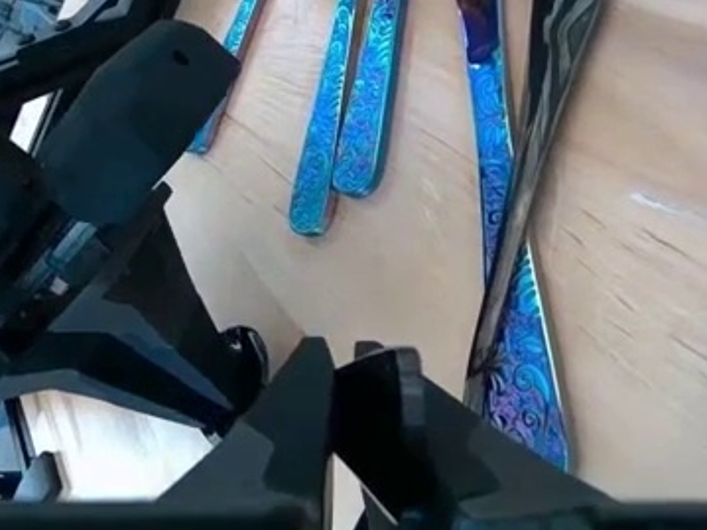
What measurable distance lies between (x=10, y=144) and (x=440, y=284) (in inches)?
5.15

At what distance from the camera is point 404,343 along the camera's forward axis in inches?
7.41

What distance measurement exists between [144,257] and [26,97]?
0.589 feet

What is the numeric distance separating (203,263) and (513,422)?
0.505 ft

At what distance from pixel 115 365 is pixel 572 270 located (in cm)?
13.3

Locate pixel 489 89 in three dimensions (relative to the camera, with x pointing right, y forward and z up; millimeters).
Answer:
(37, 184, 49)

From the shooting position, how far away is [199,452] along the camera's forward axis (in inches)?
9.53

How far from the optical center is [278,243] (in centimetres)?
23.6

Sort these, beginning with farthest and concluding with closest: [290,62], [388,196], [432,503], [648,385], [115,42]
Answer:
[115,42] → [290,62] → [388,196] → [648,385] → [432,503]

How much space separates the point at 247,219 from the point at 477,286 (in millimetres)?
110

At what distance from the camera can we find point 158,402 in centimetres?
19.7

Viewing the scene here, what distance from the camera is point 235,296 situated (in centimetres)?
24.8

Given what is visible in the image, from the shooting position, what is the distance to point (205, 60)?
6.20 inches

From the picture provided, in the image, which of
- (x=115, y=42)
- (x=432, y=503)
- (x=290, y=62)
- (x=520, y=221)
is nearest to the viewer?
(x=432, y=503)

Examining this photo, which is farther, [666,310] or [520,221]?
[520,221]

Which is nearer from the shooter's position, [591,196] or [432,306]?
[591,196]

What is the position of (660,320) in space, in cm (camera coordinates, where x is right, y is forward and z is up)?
(6.5, 14.5, -1.2)

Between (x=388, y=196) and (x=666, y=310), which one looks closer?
(x=666, y=310)

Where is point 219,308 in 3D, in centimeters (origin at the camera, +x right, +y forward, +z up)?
(-5.4, 25.3, -1.7)

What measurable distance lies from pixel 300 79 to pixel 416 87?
60 millimetres

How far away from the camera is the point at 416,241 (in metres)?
0.193

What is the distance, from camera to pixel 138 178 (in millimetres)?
155

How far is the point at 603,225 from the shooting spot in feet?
0.513
